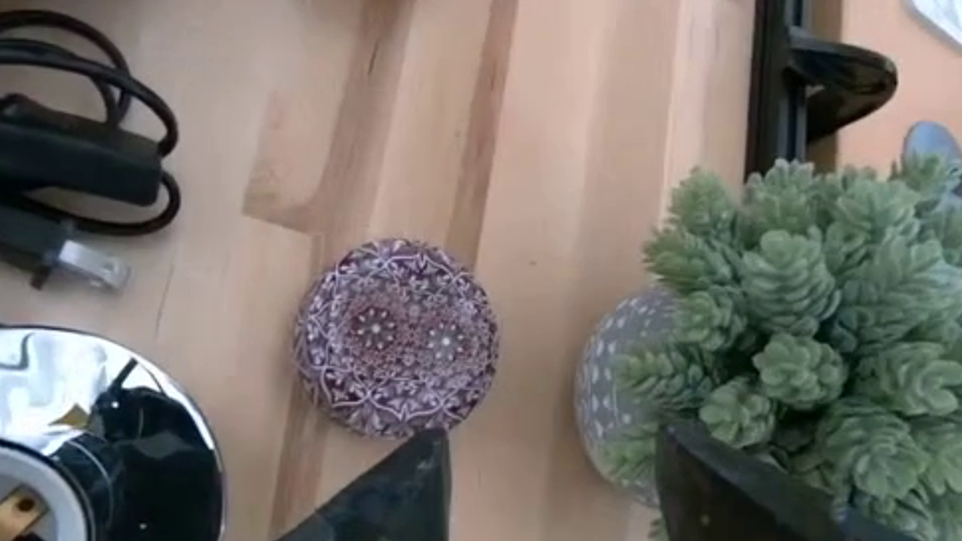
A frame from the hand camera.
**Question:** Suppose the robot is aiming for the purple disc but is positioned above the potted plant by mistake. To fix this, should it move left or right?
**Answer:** left

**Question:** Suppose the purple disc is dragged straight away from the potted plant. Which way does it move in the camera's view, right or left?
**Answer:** left

